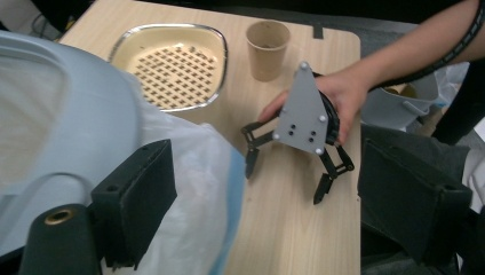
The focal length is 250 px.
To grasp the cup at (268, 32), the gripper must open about 5.9 cm.
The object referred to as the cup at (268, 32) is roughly 9.8 cm long.
